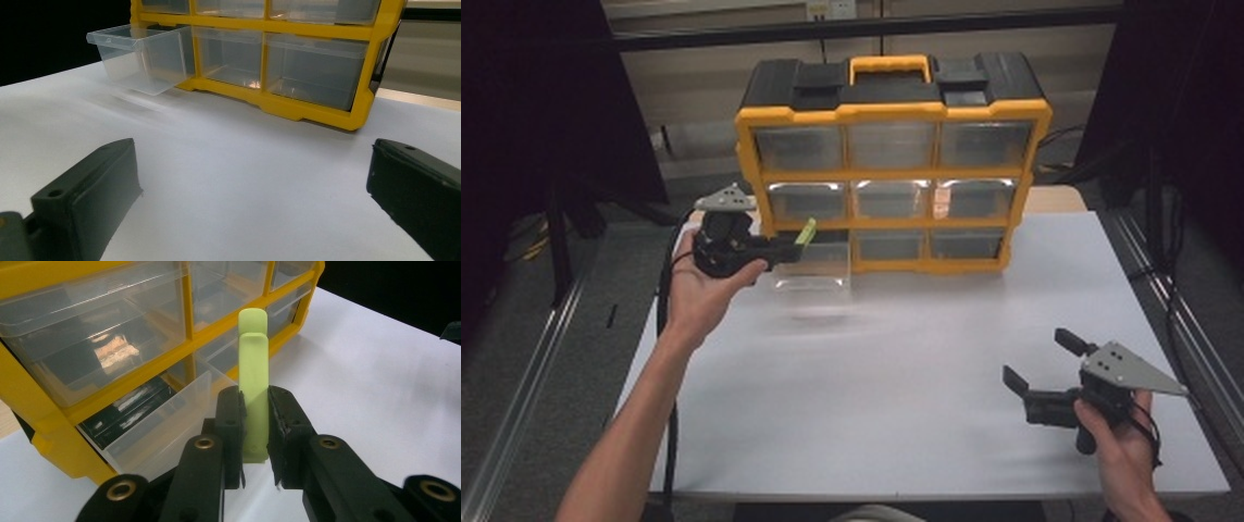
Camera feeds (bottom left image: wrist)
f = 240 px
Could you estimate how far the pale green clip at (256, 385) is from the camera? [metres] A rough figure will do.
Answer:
0.09 metres
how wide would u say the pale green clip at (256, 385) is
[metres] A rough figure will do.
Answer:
0.01 metres
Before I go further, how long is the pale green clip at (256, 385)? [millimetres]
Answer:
58 millimetres
